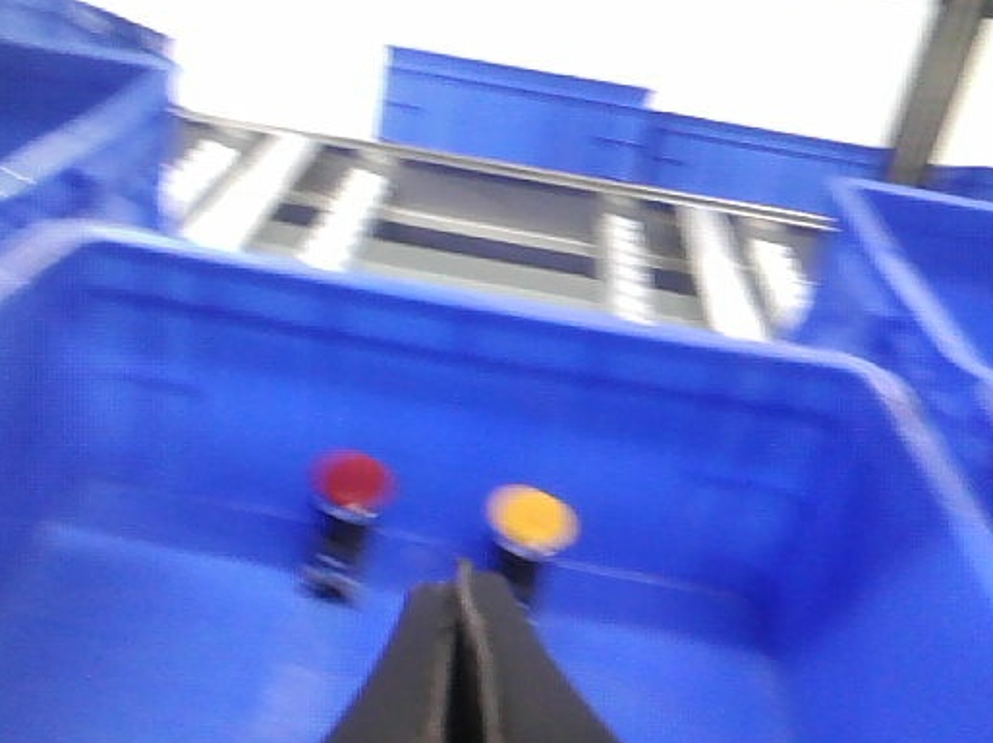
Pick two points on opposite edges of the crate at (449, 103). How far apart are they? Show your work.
Real size ≈ 33.4 cm
Edges: (385, 93), (646, 137)
Size in the image = √((646 − 385)² + (137 − 93)²) = 265 px
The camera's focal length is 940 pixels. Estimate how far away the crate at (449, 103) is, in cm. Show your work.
Depth = focal length × real size ÷ size in the image = 940 × 33.4 ÷ 265 = 118.5 cm
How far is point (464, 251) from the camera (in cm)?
100.1
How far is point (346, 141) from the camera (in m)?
1.006
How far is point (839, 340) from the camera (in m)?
0.589
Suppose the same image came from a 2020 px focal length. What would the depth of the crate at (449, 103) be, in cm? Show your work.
Depth = focal length × real size ÷ size in the image = 2020 × 33.4 ÷ 265 = 254.6 cm
